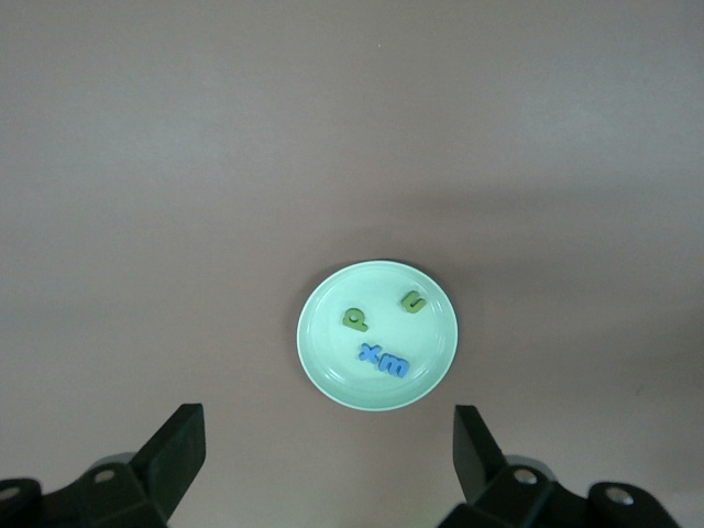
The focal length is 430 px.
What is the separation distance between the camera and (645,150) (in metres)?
0.512

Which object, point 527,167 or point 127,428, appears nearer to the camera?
point 527,167

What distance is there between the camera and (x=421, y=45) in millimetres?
476

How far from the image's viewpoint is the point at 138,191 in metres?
0.504

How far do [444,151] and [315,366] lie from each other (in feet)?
1.025

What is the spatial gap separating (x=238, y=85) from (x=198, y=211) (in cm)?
15.3

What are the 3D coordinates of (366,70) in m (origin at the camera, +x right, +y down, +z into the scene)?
(0.013, -0.224, 0.481)

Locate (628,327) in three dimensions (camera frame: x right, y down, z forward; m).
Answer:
(0.366, 0.078, 0.567)

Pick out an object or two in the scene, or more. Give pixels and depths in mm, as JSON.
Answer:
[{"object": "green plate", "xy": [322, 342], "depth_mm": 551}]

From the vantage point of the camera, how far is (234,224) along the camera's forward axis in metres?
0.517

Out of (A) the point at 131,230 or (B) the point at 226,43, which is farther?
(A) the point at 131,230

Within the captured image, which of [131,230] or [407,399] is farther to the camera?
[407,399]

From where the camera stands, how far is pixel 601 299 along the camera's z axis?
556mm

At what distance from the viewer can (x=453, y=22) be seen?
47.2cm

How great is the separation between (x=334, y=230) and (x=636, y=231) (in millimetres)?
381

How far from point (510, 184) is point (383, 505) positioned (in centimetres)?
48.4

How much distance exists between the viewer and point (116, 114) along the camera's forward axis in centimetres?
48.2

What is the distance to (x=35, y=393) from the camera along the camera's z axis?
1.838 ft
